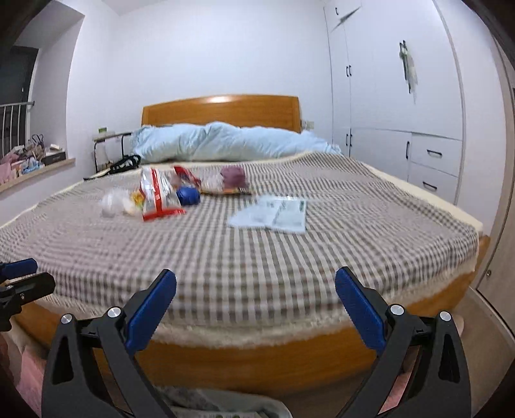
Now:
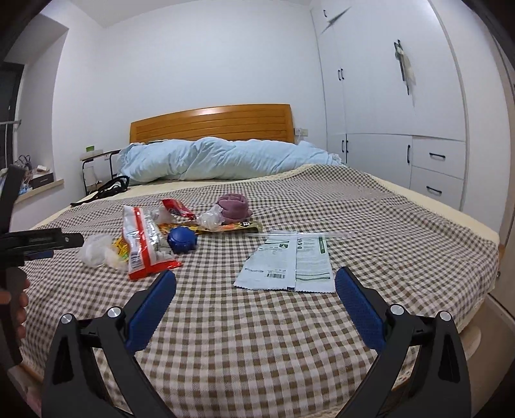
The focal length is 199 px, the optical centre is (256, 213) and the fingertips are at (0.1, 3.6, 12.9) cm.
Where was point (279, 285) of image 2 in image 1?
[260, 225]
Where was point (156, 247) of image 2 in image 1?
[167, 196]
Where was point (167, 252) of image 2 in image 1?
[175, 201]
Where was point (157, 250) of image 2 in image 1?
[168, 198]
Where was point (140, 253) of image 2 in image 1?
[154, 201]
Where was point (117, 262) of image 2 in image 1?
[133, 209]
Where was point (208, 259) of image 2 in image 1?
[207, 210]
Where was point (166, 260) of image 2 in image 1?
[174, 207]
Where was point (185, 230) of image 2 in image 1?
[191, 188]
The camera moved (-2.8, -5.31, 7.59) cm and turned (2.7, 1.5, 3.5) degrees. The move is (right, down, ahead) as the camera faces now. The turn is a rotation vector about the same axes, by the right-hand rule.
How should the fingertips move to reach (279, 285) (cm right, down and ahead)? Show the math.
In image 1: (260, 225)
Lens distortion: too large to triangulate
Depth by eye ≈ 22.8 cm
Right of the camera ≈ 2.8 cm
Down from the camera ≈ 8.7 cm
From the fingertips = (right, down, depth) - fingertips = (2.8, 8.7, 22.8) - (0.1, 3.6, 12.9) = (2.7, 5.1, 9.9) cm
Between the fingers? no
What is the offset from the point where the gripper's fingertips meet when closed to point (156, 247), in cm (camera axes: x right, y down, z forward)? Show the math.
In image 1: (167, 196)
Lens distortion: too large to triangulate
Depth by eye ≈ 25.6 cm
Right of the camera ≈ -14.3 cm
Down from the camera ≈ 5.0 cm
From the fingertips = (right, down, depth) - fingertips = (-14.3, 5.0, 25.6) - (0.1, 3.6, 12.9) = (-14.4, 1.4, 12.7) cm
Between the fingers? no
